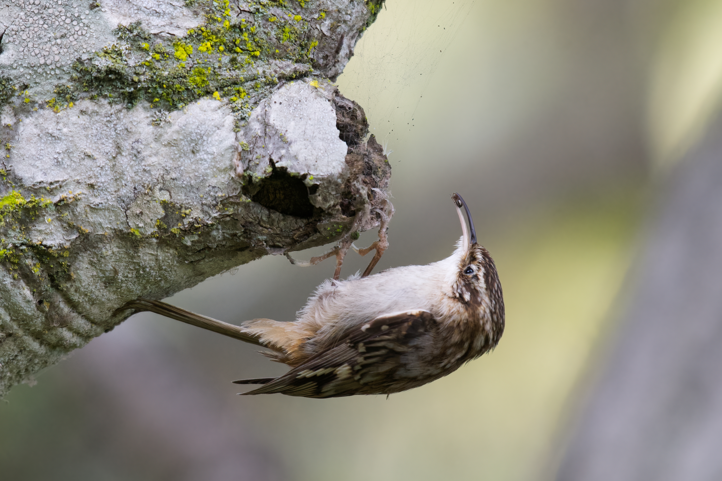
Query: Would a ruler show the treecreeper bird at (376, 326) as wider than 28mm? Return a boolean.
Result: True
